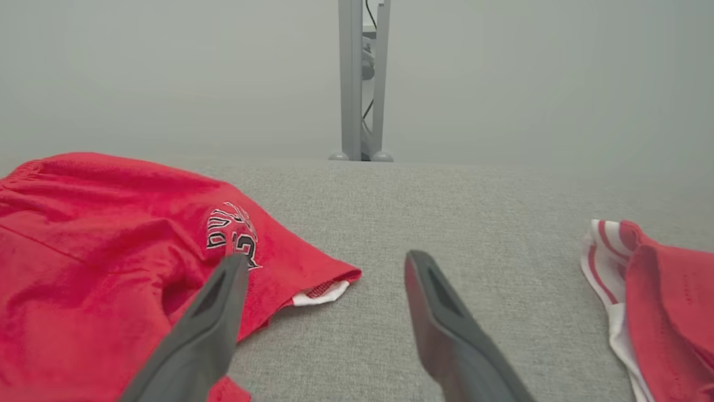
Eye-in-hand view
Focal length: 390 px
Pixel (36,257) has a depth from the camera of 198 mm.
Pixel (276,384) is at a depth of 182 mm.
Seen from the camera, pixel (459,321) lies at a depth of 82 mm.
The range from the camera to pixel (590,268) is 257 mm.
Of the two, pixel (569,232) and pixel (318,95), the one nearest the camera is pixel (569,232).
Looking through the camera, pixel (580,259) is about 268 mm away.
